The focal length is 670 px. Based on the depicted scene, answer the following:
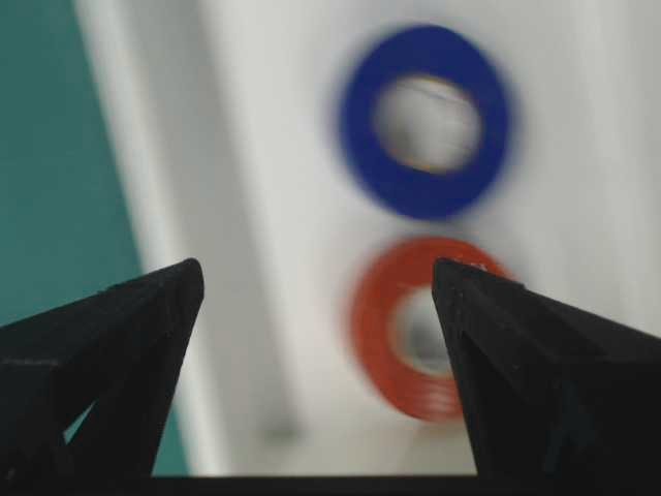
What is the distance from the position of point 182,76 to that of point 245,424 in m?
0.138

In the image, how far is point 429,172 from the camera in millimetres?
261

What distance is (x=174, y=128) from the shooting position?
245mm

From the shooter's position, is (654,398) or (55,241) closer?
(654,398)

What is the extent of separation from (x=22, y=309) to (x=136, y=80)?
4.03 inches

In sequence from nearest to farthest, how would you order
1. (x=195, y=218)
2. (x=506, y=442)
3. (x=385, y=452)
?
(x=506, y=442)
(x=195, y=218)
(x=385, y=452)

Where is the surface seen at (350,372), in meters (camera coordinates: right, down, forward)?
(0.010, 0.047, 0.282)

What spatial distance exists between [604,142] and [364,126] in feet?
0.375

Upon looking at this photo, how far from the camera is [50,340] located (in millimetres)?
100

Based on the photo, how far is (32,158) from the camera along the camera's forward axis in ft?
0.842

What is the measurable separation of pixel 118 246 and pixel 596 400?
21.7cm

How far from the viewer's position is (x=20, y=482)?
0.084 m

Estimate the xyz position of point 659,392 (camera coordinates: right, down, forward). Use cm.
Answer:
(4.0, 1.6, 8.1)

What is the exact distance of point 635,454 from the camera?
0.078m

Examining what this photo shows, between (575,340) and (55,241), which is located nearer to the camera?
(575,340)

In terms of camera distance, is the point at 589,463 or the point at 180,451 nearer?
the point at 589,463

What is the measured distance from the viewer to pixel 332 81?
0.897 ft

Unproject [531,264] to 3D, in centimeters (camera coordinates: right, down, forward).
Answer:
(8.9, 0.2, 29.3)

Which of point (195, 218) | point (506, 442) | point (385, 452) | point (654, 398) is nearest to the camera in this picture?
point (654, 398)

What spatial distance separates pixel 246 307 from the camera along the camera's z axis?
272mm

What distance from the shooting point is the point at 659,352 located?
3.64 inches

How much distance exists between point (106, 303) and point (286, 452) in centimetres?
17.1

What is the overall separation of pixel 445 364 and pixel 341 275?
0.056 metres
